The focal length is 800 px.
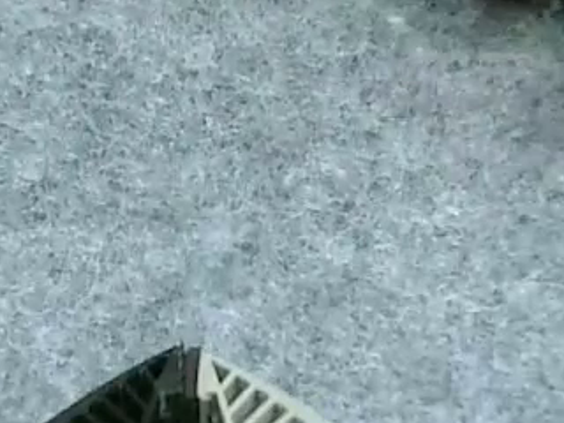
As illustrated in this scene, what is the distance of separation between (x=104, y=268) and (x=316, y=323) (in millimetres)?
38

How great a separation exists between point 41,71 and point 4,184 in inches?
0.81

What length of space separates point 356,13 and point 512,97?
0.03 m

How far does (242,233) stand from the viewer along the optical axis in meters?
0.14

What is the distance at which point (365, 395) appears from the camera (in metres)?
0.14

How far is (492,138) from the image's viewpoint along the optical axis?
143 millimetres

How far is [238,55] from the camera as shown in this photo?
139 millimetres

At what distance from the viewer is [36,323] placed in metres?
0.13

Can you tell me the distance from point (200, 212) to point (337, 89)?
0.105 feet

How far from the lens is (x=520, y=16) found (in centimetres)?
14.5

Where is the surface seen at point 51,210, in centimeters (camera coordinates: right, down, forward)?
(-4.0, 0.0, 13.5)

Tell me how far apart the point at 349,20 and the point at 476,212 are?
4.0 centimetres

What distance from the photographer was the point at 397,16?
142mm

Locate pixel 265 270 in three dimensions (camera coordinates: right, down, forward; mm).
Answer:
(-3, 10, 138)

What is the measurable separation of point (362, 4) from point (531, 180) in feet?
0.14

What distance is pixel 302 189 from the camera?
0.456 ft

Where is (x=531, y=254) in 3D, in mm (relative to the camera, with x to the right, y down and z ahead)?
(43, 8, 142)

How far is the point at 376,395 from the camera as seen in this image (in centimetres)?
13.8
